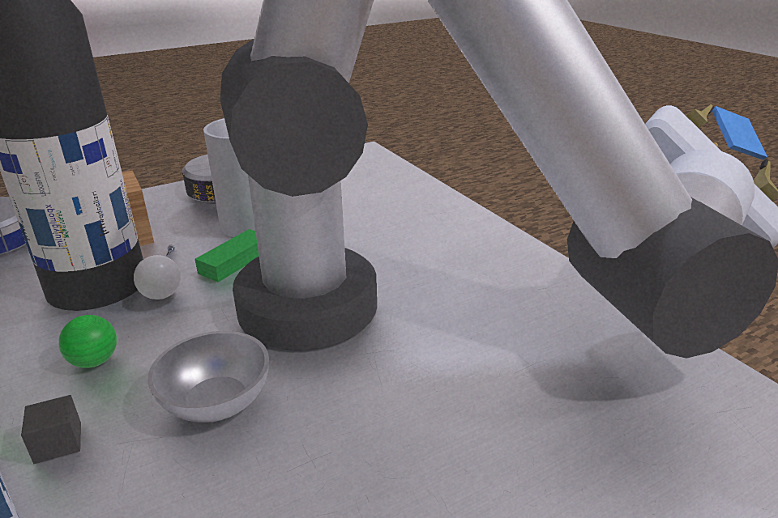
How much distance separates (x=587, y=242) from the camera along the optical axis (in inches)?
17.05

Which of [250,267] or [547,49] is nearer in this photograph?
[547,49]

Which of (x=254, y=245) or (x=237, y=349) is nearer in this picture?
(x=237, y=349)

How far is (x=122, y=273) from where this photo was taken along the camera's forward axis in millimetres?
545

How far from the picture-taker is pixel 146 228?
633mm

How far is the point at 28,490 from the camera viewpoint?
374mm

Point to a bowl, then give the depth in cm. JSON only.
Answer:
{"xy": [209, 375], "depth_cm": 45.4}

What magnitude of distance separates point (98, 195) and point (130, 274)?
8.3 cm

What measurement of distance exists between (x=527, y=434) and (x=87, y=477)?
0.28 meters

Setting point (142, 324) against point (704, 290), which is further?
point (142, 324)

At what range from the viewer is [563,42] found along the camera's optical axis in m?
0.37

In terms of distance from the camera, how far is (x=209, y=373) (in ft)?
1.49

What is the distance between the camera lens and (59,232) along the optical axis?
501 mm

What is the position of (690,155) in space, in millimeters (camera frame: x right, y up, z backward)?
(236, 81, -485)

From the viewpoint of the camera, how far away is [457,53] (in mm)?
4443

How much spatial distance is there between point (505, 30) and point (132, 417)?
35.1 centimetres

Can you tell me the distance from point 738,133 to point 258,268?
1.497 feet

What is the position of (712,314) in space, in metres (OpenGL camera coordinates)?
(0.204, -0.035, -0.391)
